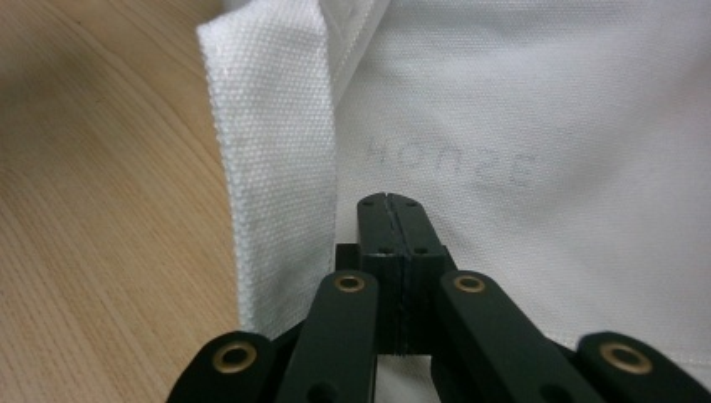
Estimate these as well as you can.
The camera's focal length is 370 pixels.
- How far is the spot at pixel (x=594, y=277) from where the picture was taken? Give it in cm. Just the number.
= 10.3
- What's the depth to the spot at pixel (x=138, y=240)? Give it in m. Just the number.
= 0.116
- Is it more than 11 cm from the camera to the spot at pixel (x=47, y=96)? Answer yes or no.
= yes
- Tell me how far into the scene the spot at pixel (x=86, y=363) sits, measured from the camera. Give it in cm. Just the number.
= 9.7
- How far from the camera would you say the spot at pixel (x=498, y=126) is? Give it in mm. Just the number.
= 114
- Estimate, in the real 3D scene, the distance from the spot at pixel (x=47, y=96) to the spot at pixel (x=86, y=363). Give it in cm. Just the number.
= 11.9
